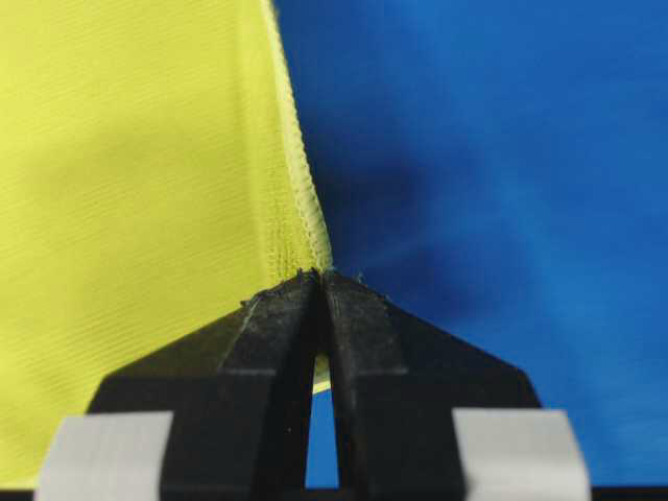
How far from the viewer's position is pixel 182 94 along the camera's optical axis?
0.20 m

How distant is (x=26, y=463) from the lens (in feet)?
0.62

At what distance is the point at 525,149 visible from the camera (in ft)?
0.74

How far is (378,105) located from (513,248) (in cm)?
6.6

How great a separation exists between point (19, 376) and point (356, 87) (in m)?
0.14

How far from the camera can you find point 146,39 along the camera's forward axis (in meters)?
0.21

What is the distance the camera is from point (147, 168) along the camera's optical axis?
0.665ft

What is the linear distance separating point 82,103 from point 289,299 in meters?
0.12

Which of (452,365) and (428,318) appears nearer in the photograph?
(452,365)

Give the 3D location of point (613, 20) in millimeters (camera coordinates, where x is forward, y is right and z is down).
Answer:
(235, 98, -83)

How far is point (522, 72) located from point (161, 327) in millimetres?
146

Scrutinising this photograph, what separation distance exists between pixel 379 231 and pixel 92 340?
94 mm

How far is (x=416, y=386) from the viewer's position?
8.4cm

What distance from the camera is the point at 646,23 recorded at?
0.769 feet

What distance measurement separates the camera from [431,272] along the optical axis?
8.60 inches

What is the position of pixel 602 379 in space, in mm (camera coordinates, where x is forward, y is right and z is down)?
(213, 86, 37)

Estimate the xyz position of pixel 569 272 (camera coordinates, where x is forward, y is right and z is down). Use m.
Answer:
(0.220, 0.078, 0.004)

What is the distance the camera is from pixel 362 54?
0.764 feet

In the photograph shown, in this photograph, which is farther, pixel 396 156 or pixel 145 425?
pixel 396 156

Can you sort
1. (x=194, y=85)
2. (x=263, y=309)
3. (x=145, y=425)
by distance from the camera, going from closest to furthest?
(x=145, y=425), (x=263, y=309), (x=194, y=85)

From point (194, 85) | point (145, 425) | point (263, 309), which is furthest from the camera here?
point (194, 85)

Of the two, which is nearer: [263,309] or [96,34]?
[263,309]

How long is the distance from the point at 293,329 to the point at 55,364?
116mm
